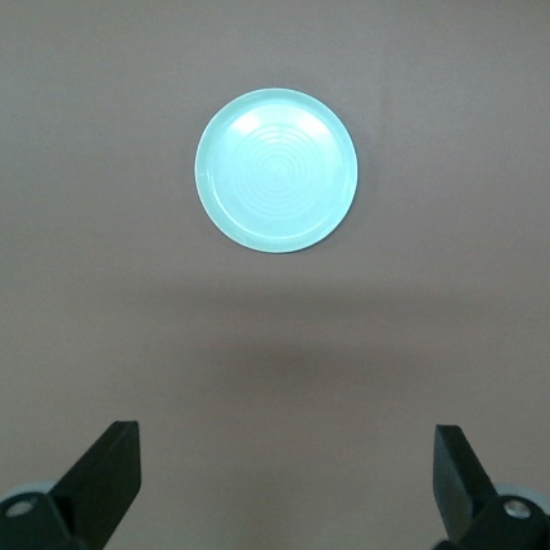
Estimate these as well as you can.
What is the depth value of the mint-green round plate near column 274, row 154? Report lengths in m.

0.581

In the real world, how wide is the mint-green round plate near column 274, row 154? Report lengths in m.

0.186

